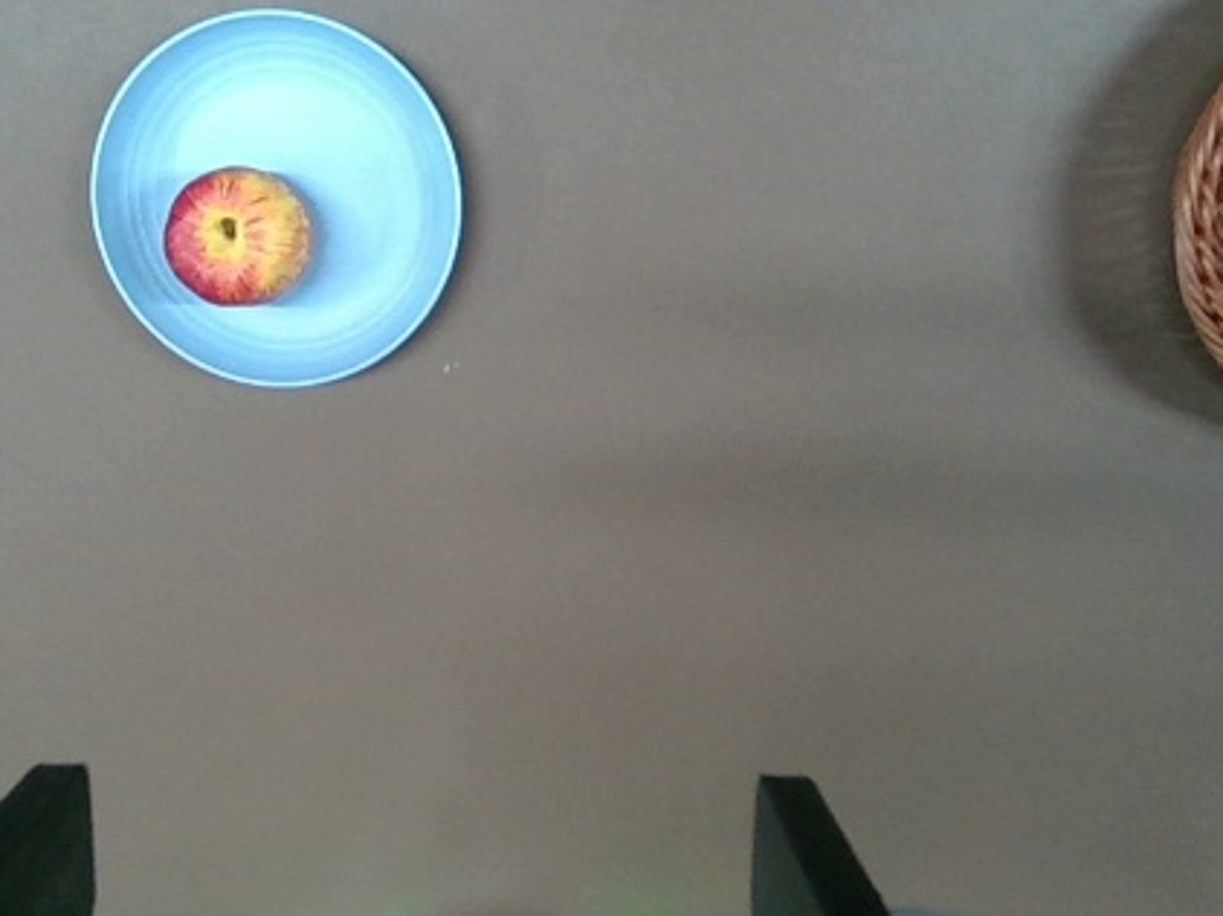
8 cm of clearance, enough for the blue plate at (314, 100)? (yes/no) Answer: no
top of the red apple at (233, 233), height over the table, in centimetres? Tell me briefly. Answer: It reaches 6.5 cm.
